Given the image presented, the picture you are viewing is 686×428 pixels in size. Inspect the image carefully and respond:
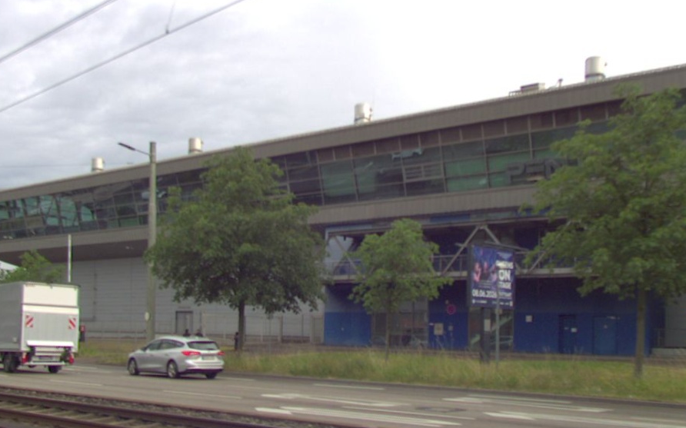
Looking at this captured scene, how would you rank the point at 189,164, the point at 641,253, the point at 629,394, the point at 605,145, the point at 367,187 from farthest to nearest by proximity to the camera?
the point at 189,164
the point at 367,187
the point at 605,145
the point at 641,253
the point at 629,394

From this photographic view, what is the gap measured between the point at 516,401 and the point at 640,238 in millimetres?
6860

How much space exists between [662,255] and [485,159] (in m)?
26.8

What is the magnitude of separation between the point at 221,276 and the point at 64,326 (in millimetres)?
7929

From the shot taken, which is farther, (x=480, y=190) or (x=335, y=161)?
(x=335, y=161)

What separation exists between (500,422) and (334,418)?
10.1 ft

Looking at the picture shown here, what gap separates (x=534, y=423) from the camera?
43.7 ft

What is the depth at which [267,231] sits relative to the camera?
1370 inches

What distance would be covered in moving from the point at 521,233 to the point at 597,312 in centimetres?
669

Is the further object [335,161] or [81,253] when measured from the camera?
[81,253]

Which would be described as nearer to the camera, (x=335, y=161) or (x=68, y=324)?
(x=68, y=324)

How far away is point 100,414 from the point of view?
12984 millimetres

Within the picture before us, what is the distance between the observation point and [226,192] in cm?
3445

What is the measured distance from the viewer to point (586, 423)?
44.7 feet

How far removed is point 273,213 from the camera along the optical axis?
36.9m

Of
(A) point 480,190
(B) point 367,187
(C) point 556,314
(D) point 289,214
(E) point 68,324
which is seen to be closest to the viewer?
(E) point 68,324

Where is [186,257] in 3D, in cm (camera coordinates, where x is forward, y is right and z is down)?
(3559, -735, 197)

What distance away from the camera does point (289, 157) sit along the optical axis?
57973mm

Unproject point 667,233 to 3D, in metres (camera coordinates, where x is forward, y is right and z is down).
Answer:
(20.79, 8.50, 0.54)

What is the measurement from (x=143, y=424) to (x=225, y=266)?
21.5 meters

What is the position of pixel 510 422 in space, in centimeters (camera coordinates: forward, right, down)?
(1349, 296, 360)

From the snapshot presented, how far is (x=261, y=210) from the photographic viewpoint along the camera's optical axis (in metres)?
37.7

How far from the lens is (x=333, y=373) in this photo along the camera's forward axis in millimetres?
27946
